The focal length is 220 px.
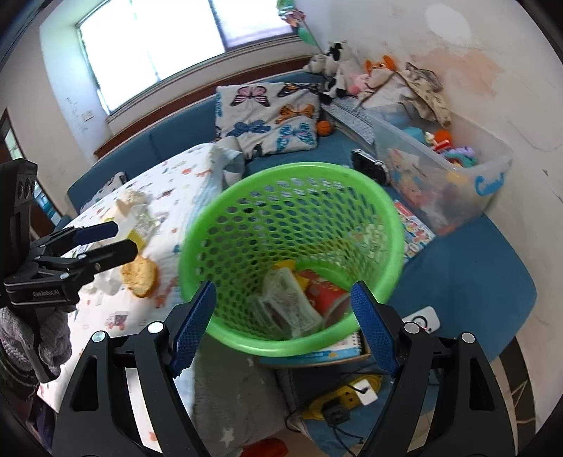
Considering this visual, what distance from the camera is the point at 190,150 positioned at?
0.554m

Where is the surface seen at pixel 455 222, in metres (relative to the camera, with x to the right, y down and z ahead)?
(0.472, -0.011, 0.458)

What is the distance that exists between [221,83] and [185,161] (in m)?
1.123

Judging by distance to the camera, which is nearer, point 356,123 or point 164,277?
point 164,277

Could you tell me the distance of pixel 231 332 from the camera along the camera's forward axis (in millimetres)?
179

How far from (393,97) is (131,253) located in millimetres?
892

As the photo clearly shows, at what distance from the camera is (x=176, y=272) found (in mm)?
245

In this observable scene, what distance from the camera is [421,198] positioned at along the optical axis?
51.1cm

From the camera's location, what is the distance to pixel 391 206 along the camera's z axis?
0.225 metres

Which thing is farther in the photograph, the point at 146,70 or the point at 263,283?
the point at 146,70

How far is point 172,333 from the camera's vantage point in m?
0.069

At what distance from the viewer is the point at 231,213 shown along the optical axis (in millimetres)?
333

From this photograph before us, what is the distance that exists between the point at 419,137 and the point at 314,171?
55.6 centimetres

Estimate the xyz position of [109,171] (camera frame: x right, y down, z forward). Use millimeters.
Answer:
(-1265, -404, 1169)

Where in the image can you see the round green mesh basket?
(225,200)

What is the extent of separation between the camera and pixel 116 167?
3.837 feet

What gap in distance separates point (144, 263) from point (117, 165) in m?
1.421
